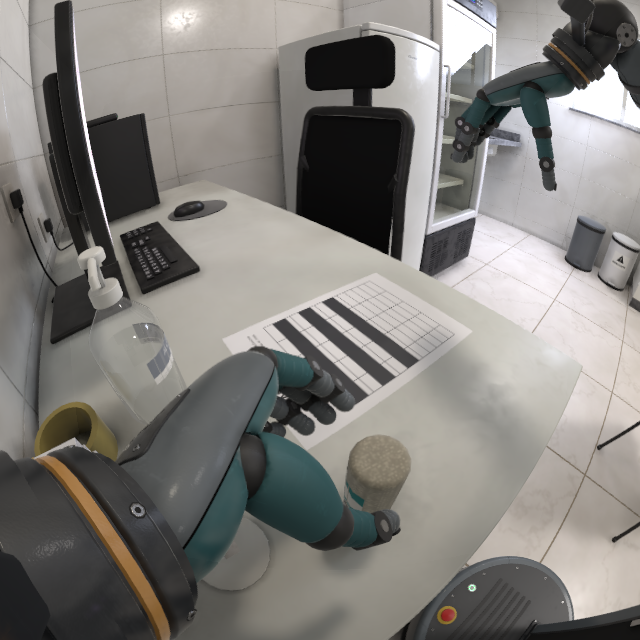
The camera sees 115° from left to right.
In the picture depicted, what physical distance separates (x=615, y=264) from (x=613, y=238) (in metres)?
0.222

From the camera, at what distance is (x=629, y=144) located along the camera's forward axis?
1.473m

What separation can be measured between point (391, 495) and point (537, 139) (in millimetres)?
350

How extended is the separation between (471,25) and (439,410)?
194.6cm

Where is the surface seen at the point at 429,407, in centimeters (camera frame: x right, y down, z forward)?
(12.3, 9.8, 33.4)

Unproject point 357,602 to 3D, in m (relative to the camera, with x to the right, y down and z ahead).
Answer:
(0.030, 0.222, 0.180)

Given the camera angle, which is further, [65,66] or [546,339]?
[546,339]

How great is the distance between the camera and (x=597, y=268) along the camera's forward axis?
7.227ft

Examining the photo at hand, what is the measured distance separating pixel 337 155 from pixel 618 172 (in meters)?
2.798

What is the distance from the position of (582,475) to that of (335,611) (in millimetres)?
1291

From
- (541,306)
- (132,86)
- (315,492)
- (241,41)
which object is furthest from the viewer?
(541,306)

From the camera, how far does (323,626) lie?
0.164 m

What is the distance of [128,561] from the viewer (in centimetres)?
4.1

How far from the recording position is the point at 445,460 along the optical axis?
0.920 ft

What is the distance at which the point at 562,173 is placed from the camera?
215.4cm

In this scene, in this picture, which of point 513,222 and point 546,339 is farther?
point 513,222

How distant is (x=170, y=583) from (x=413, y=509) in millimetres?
258

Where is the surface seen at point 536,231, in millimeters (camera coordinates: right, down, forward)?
(2213, -905, 2647)

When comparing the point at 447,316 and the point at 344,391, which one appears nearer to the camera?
the point at 344,391

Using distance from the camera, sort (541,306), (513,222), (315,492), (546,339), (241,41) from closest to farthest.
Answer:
(315,492) < (241,41) < (546,339) < (541,306) < (513,222)

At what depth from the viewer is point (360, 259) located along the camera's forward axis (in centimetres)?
60.9

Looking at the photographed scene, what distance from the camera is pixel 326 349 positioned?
0.413 m

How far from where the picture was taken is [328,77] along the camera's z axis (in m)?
0.696
